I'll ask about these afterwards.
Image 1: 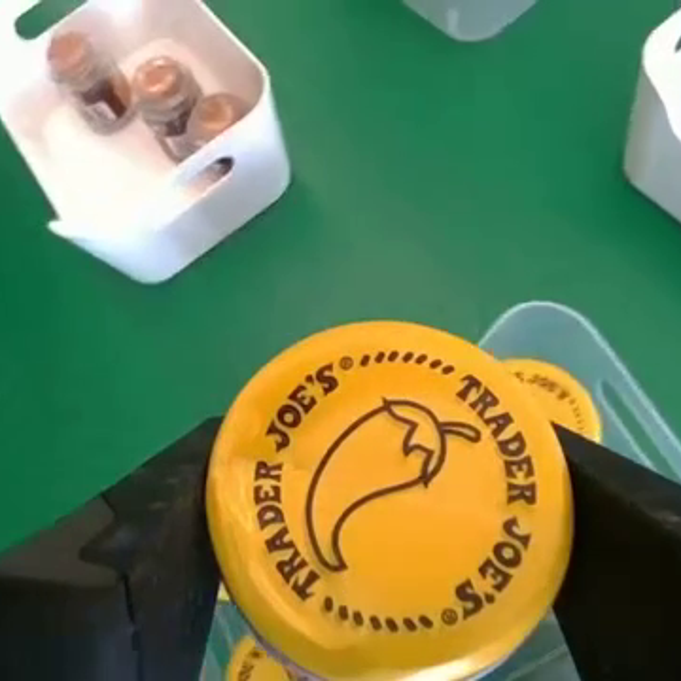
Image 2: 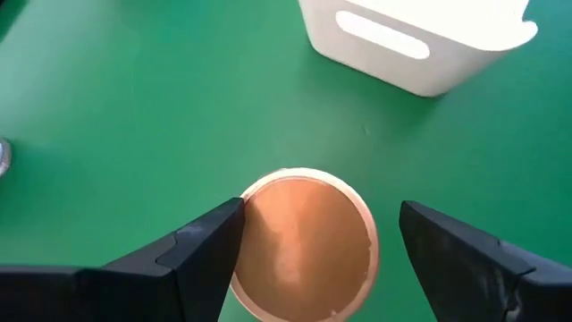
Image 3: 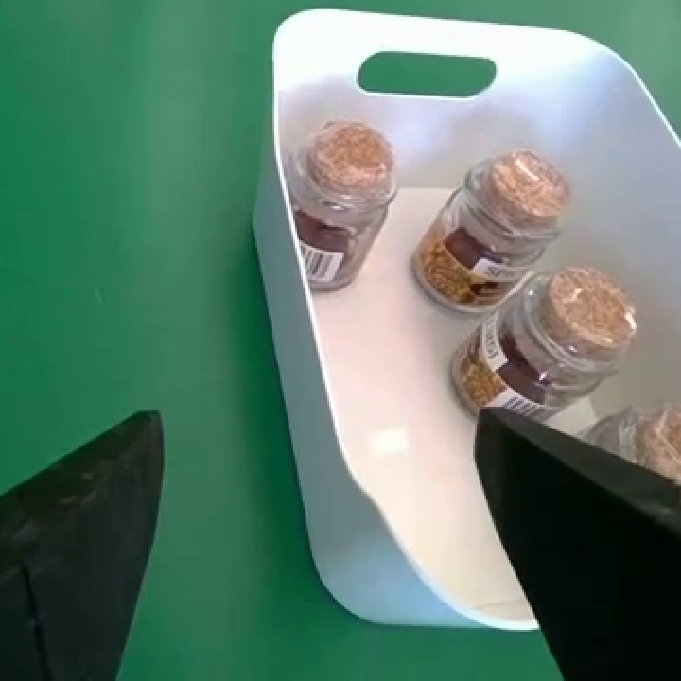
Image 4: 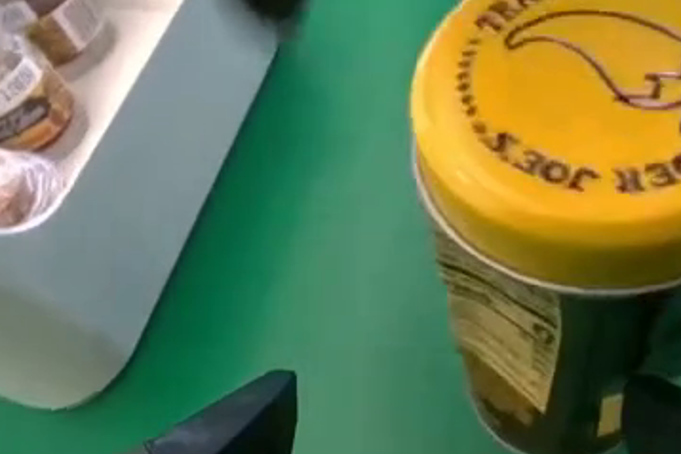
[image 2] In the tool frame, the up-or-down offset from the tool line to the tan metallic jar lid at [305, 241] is 0.010 m down.
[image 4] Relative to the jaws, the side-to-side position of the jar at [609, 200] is 0.013 m to the right.
